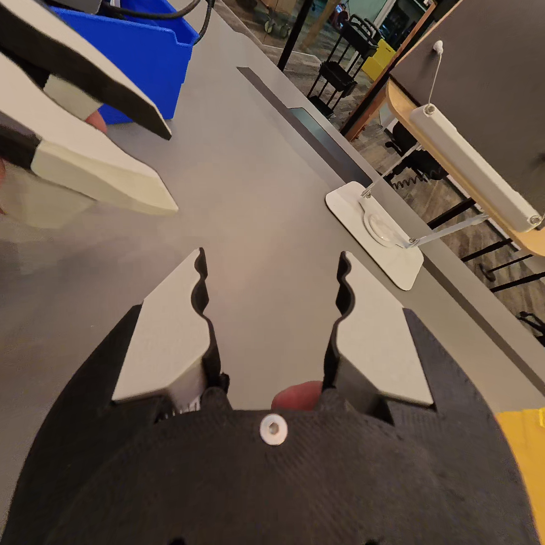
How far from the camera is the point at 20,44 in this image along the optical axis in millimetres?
101

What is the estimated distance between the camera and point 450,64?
0.966ft

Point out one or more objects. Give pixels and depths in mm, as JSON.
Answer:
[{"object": "blue bin", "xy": [141, 59], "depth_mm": 229}]

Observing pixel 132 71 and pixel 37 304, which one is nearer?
pixel 37 304

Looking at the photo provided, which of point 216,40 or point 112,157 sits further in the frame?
point 216,40

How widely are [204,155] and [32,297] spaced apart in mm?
251

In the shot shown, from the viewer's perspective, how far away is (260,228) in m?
0.306

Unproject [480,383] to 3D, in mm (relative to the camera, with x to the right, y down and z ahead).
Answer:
(349, 185, 382)

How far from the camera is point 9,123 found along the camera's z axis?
7.0 cm

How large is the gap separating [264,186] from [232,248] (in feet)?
0.445

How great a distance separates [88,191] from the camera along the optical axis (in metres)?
0.094

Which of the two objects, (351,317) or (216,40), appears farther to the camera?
(216,40)

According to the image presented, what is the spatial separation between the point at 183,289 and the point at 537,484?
328mm

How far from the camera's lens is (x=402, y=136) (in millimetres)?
1619

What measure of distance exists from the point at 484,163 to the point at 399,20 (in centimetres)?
715.7

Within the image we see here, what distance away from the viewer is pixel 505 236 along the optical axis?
3.688m

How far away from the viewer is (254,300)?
25.1 cm

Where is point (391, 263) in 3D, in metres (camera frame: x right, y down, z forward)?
(0.217, -0.016, 0.417)
